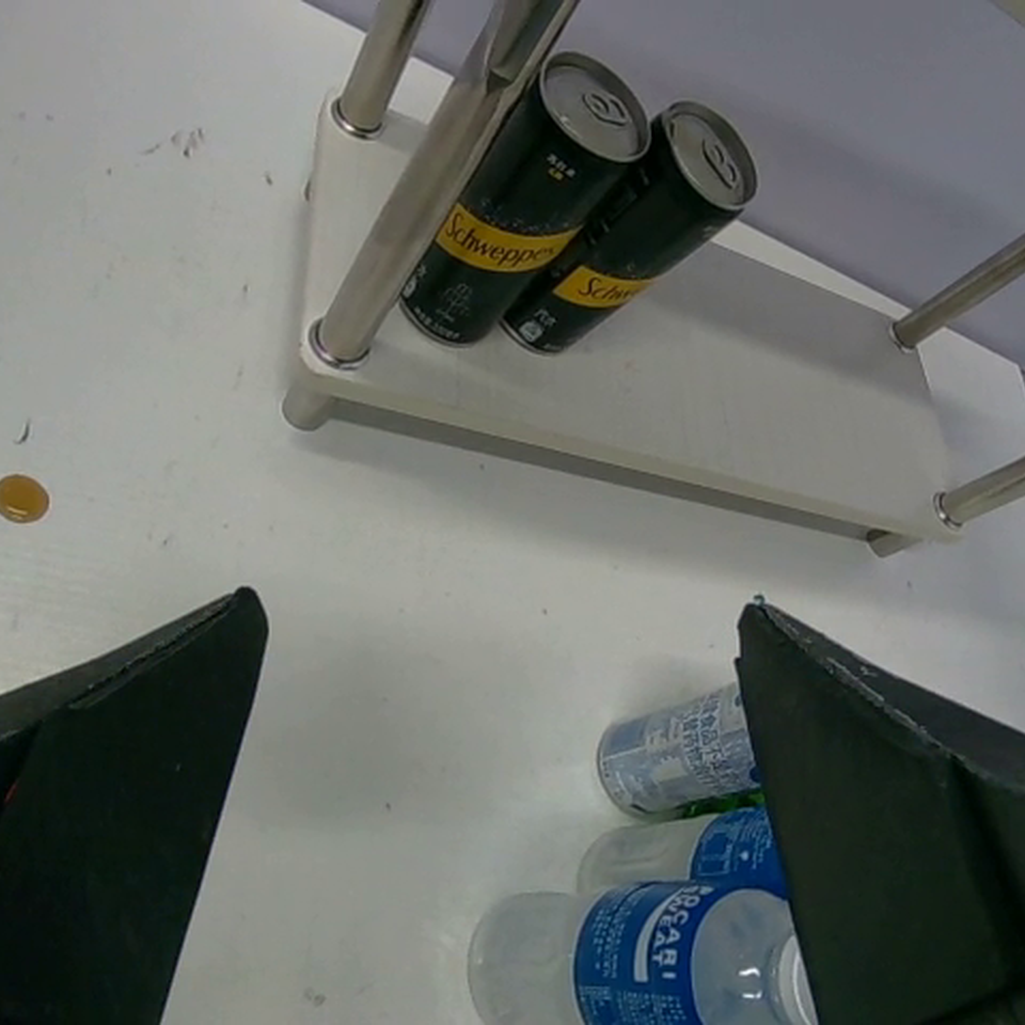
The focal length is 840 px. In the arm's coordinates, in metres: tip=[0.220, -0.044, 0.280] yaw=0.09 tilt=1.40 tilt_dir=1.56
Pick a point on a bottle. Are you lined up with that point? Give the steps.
Bottle: at (650, 951)
Where the gripper would land if it went straight down: (208, 816)
Gap right in the picture: about 0.127 m
Gap up in the picture: about -0.051 m
Picture right, in the arm's axes = (cos(yaw), sin(yaw)) = (cos(0.09), sin(0.09)) = (0.996, 0.090)
Picture up, in the arm's axes = (-sin(yaw), cos(yaw)) = (-0.090, 0.996)
Move = gap right * picture right + gap up * picture up = 0.127 * (0.996, 0.090) + (-0.051) * (-0.090, 0.996) = (0.131, -0.039) m
New position = tip + move = (0.220, -0.044) + (0.131, -0.039) = (0.351, -0.083) m
Length of the move = sqrt(0.131^2 + (-0.039)^2) = 0.137 m
Lined up (within 0.02 m)? 0.137 >= 0.02, so no
